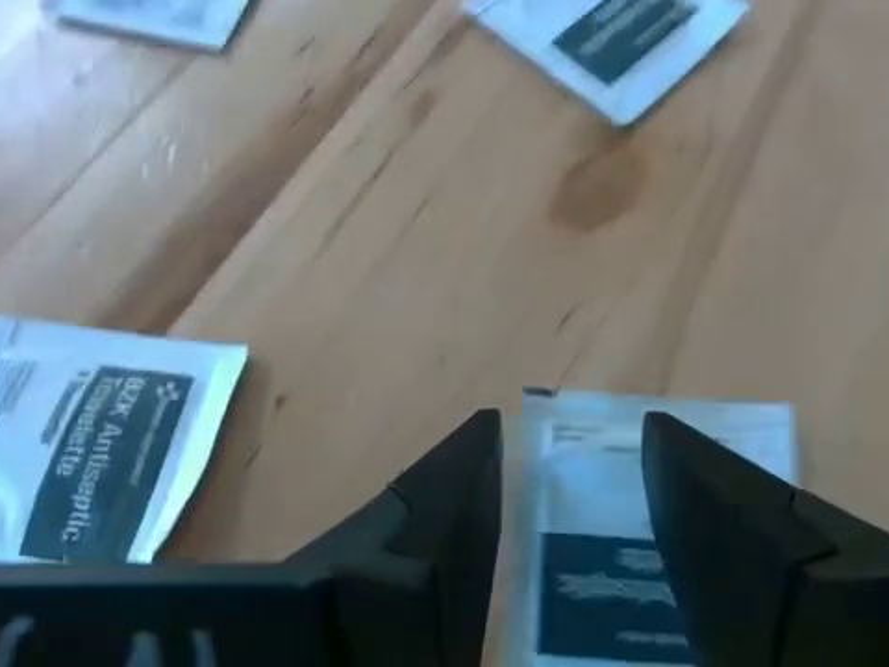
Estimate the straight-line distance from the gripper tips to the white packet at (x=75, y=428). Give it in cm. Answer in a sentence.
The gap between the jaw tips and the white packet at (x=75, y=428) is about 10.0 centimetres.
